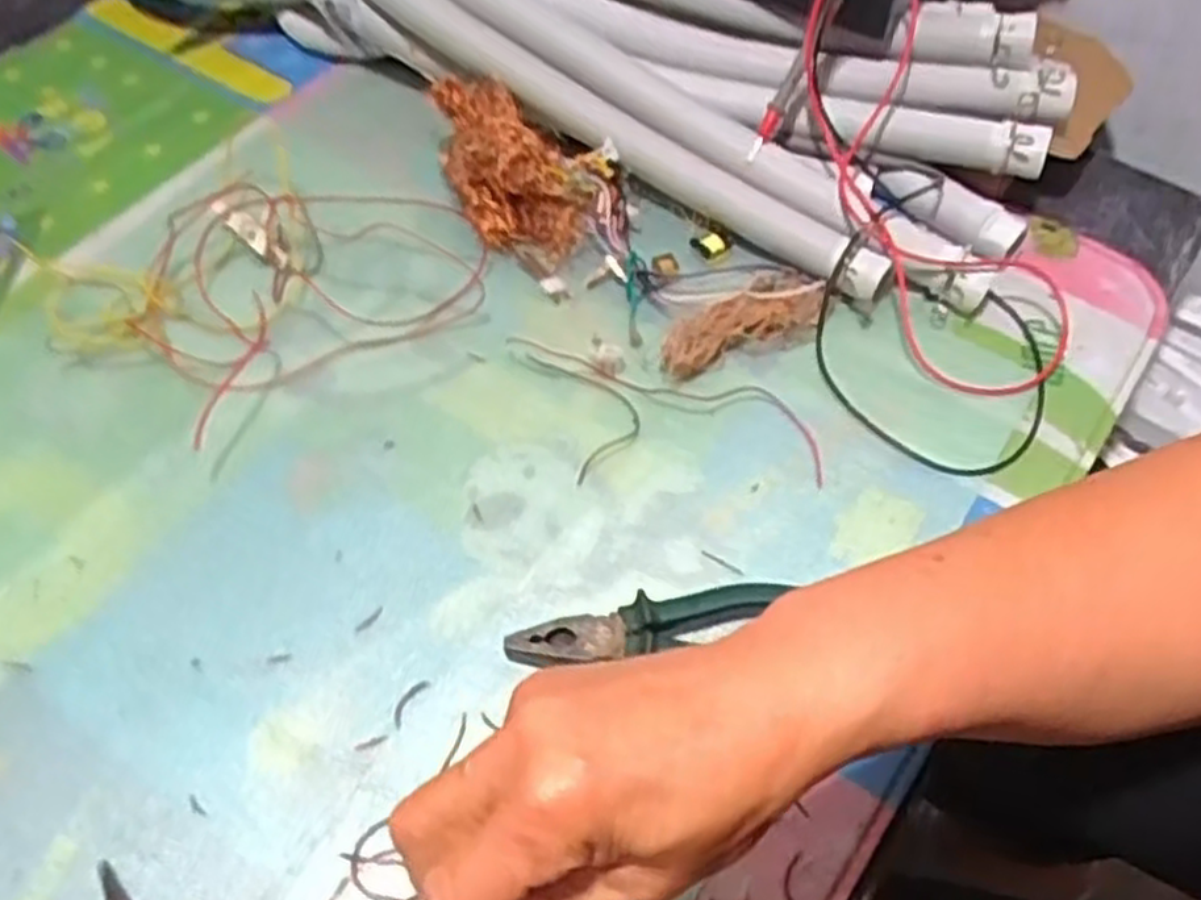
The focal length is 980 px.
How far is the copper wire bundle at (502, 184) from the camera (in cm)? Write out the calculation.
Endpoints: (432, 86), (579, 244)
True size: about 14.9 cm
Size in pixels = sqrt((579 - 432)^2 + (244 - 86)^2) = 216 px
Depth = focal length * true size / size in pixels = 980 * 14.9 / 216 = 67.6 cm
